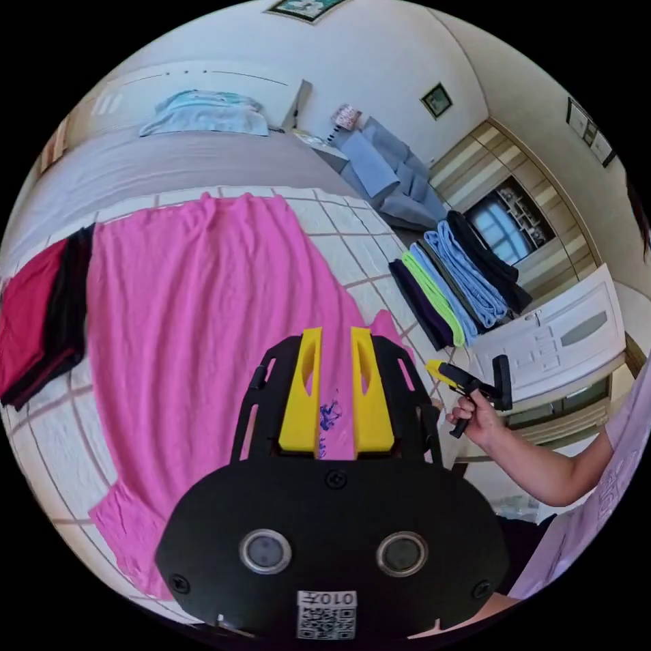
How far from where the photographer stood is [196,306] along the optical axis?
0.31 metres

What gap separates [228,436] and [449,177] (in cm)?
481.6

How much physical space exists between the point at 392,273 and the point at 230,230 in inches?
22.52

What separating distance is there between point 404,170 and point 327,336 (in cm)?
317.1

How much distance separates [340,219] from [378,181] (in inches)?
55.81

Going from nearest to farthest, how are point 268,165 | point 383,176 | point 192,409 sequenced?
point 192,409
point 268,165
point 383,176

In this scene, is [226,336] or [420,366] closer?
[226,336]

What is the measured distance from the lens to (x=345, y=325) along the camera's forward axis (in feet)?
1.51

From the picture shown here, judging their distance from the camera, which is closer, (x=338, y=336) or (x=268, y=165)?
(x=338, y=336)

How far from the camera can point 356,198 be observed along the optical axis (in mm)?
936

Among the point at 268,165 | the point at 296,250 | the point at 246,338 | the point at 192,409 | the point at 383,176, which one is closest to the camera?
the point at 192,409

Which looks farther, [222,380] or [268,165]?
[268,165]

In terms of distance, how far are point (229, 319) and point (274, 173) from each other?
2.437 ft

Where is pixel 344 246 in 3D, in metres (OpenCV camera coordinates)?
(0.064, -0.272, 0.626)

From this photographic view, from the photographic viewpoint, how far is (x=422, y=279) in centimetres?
61.2

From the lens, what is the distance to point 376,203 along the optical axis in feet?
5.83

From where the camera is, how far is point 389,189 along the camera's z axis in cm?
158.6

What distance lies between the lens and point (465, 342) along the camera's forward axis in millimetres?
586

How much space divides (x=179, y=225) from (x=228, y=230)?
130 mm

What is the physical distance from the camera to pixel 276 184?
0.63 meters

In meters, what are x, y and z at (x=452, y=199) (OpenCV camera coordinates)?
(2.575, -2.592, 2.866)

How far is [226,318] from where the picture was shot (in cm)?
32.9

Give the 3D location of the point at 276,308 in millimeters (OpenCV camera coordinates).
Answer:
(-103, -36, 390)
